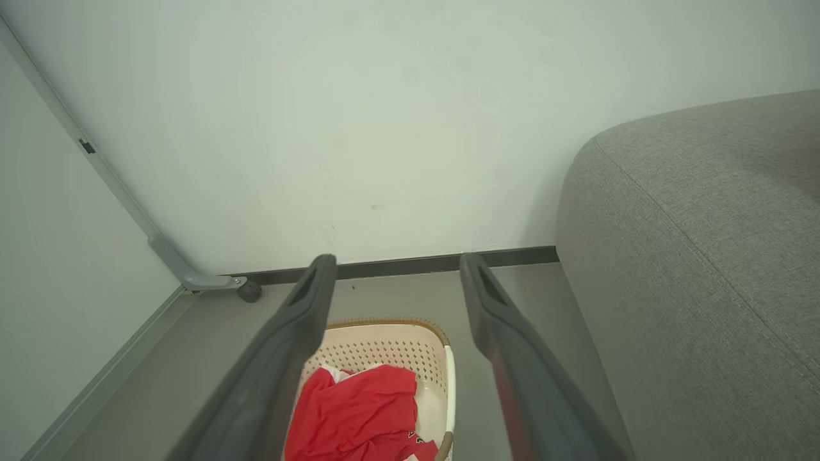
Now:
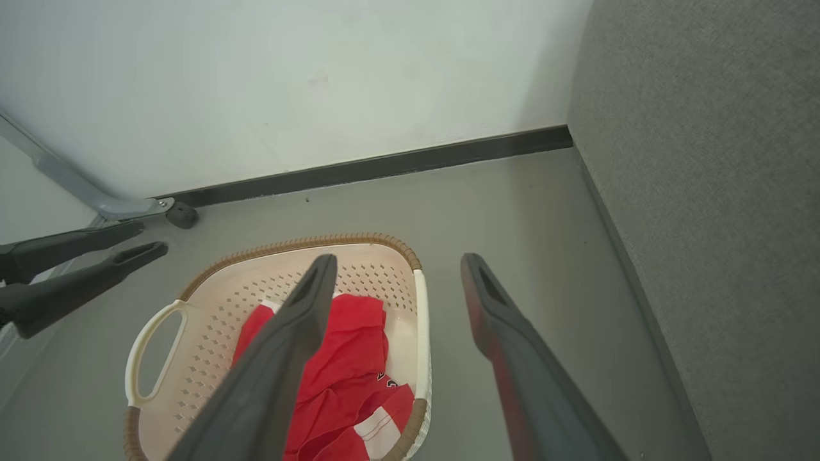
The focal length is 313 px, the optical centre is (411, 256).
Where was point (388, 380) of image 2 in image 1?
[417, 438]
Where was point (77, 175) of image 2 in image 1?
[175, 253]
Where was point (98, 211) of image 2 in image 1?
[183, 282]
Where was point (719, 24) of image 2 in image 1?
[621, 216]
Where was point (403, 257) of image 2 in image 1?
[436, 335]
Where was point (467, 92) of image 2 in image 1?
[483, 220]
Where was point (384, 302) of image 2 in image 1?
[416, 374]
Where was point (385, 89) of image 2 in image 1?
[424, 214]
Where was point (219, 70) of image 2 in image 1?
[309, 195]
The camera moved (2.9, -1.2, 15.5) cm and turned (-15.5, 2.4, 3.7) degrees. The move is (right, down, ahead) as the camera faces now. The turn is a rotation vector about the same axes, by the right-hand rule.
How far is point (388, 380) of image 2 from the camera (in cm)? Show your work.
Same point in image 1: (417, 438)
Lens distortion: small
With the camera's turn undone = (417, 438) rotated by (15.5, -2.4, -3.7) degrees = (412, 338)
Disparity in y = 338 - 380 = -42 px
Pixels from centre = 338 - 256 = 82 px
Depth = (focal length * move down - pixels from centre * move ahead) / disparity = (313 * (-1.2) - 82 * 15.5) / (-42) = (-375.6 - 1271) / (-42) = -1646.6 / (-42) = 39.2 cm
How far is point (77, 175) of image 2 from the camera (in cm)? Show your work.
Same point in image 1: (175, 253)
Lens distortion: too large to triangulate
Depth by eye ~ 63.6 cm
